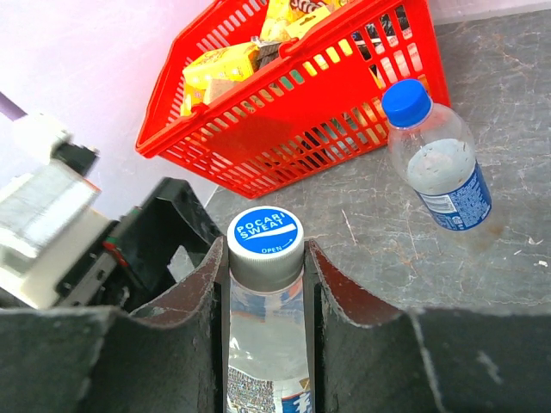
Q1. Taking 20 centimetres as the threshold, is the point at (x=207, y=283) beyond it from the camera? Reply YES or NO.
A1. NO

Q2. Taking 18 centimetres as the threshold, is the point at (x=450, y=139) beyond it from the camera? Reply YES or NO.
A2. YES

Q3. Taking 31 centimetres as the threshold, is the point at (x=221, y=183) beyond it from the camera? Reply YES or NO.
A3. YES

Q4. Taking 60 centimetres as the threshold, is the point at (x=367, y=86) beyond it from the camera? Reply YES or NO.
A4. NO

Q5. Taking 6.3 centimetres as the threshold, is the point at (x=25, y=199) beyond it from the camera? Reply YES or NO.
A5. YES

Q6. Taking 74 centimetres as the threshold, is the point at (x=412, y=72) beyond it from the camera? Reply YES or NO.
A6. NO

